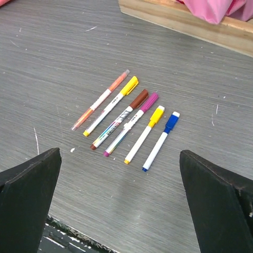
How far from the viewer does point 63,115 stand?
39.5cm

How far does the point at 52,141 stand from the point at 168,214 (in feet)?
0.777

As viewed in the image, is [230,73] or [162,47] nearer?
[230,73]

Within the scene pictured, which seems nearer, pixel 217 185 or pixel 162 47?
pixel 217 185

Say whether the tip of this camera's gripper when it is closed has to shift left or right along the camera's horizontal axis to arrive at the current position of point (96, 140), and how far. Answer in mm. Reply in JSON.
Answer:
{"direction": "left", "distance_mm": 47}

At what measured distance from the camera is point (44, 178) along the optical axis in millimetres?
118

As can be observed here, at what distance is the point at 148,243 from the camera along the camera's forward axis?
30.0cm

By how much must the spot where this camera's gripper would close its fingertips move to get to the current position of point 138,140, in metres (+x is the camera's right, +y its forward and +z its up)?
(0.026, 0.195, -0.004)

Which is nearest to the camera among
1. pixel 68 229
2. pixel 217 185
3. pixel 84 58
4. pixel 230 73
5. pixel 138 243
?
pixel 217 185

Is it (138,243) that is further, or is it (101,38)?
(101,38)

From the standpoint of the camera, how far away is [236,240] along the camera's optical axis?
0.252ft

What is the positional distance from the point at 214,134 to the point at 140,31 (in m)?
0.251

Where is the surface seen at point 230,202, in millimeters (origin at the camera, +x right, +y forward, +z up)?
(40, 80, -30)

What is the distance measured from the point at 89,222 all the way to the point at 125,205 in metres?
0.063

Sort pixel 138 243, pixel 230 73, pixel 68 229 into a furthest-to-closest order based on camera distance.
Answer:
pixel 230 73, pixel 68 229, pixel 138 243

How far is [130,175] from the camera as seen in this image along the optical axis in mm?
336

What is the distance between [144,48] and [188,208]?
0.975 feet

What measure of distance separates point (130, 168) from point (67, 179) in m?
0.113

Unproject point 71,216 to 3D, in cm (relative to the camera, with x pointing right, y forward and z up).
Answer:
(-9.0, 33.2, -14.7)

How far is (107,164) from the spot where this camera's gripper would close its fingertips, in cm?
20.6

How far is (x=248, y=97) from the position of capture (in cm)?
34.0

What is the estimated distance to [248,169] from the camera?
0.306 m

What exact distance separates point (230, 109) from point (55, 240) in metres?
0.353

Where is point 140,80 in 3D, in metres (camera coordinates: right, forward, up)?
(0.026, 0.387, 0.085)

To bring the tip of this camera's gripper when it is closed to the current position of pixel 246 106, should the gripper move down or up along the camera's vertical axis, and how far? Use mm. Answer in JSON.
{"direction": "up", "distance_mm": 51}

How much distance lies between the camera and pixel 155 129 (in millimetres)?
352

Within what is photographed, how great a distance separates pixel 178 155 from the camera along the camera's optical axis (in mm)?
331
